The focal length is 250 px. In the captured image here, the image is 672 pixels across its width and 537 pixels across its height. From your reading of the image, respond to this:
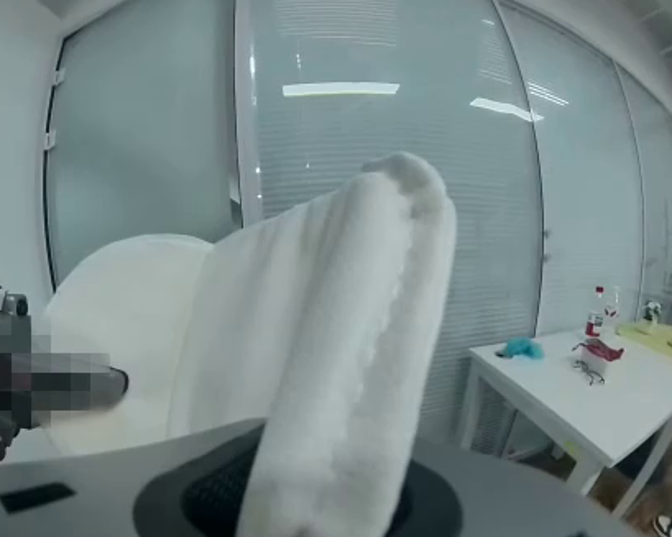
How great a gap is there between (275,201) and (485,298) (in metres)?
0.840

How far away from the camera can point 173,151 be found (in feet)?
2.136

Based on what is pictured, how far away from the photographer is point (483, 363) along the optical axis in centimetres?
77.9

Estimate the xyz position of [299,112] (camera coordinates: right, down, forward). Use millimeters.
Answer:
(-109, -535, 780)

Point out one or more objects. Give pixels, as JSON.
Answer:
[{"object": "white counter", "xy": [602, 378]}]

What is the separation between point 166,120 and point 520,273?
1384mm

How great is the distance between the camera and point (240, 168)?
744mm

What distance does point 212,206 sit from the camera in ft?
2.181

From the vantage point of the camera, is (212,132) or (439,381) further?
(439,381)

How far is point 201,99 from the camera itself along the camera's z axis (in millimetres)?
642

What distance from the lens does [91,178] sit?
64.4 centimetres

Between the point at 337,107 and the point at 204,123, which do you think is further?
the point at 337,107

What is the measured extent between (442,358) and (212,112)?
1.158 m

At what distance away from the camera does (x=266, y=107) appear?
0.764 meters

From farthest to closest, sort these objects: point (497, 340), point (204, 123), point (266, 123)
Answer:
1. point (497, 340)
2. point (266, 123)
3. point (204, 123)

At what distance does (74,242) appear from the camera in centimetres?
65.3

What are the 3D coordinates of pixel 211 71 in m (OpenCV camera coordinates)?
(-0.375, -0.654, 0.638)

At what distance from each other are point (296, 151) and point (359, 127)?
0.751 ft
